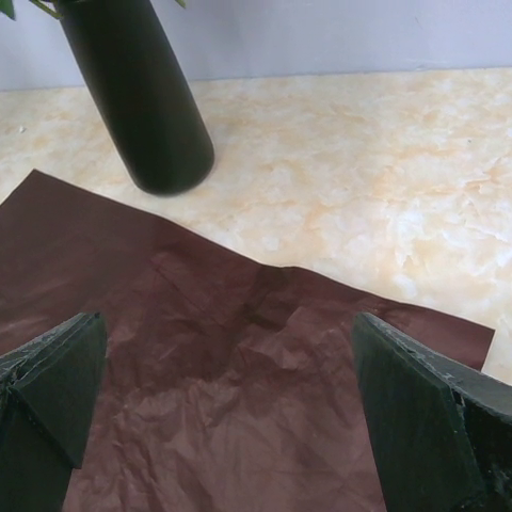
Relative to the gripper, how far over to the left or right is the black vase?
Left 9.0 cm

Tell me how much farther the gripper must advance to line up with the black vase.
30.7 cm

